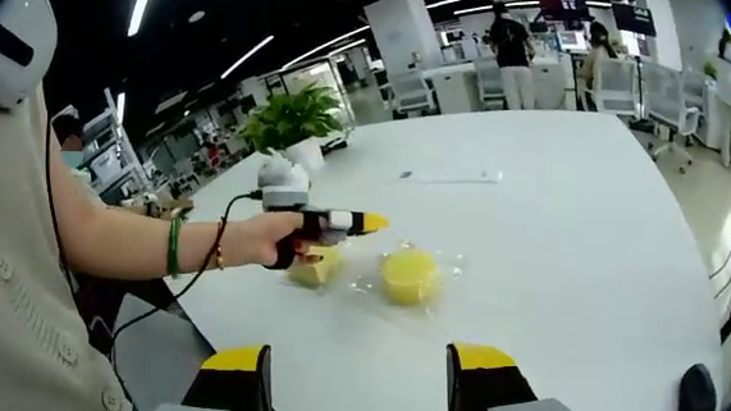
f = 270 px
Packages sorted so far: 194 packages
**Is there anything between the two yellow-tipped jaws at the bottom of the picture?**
No, they're empty

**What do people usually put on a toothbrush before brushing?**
Toothpaste

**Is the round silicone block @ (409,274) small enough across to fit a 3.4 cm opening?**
No.

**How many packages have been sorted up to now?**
194 packages

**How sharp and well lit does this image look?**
Brightly lit but slightly blurry

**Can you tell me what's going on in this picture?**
In an office, someone holds a yellow-tipped handheld device over a white table with yellow items and a potted plant on it, while other people are in the background.

